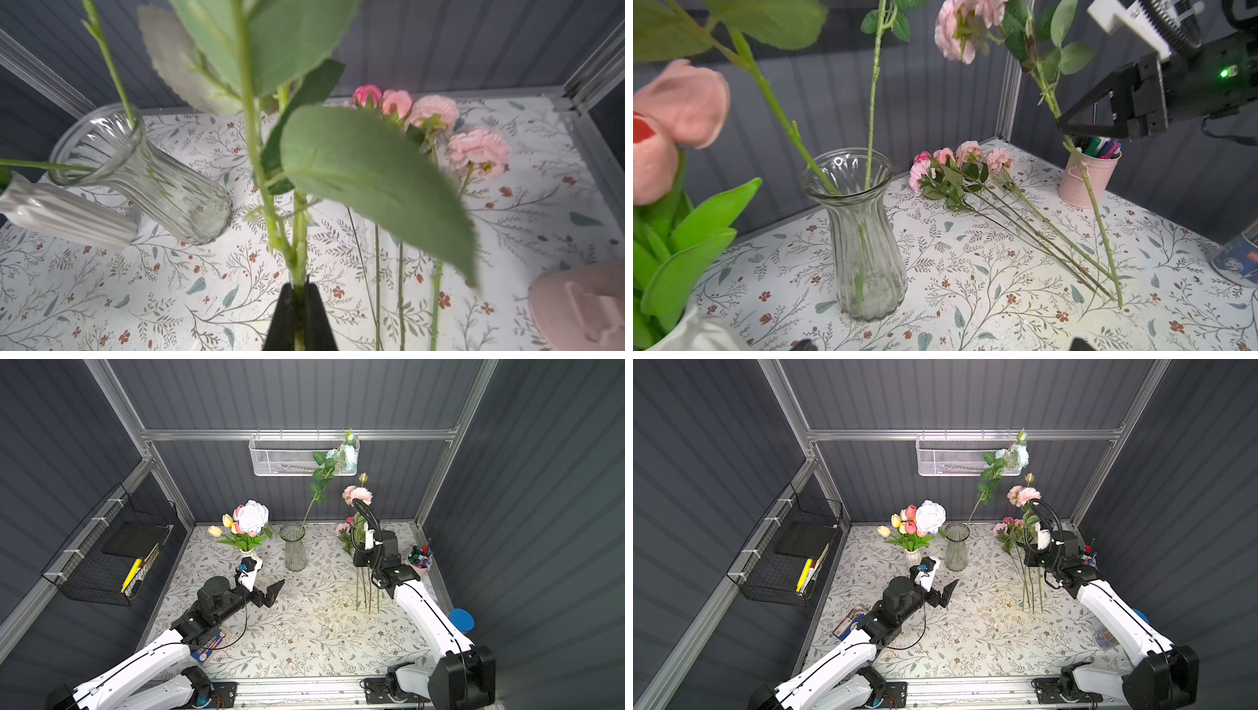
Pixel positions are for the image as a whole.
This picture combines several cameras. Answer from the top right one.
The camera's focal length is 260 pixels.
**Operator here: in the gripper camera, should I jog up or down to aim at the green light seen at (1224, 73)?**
Up

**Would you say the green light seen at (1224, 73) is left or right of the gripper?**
Right

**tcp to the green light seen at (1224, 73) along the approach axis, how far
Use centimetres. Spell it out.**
Sixteen centimetres

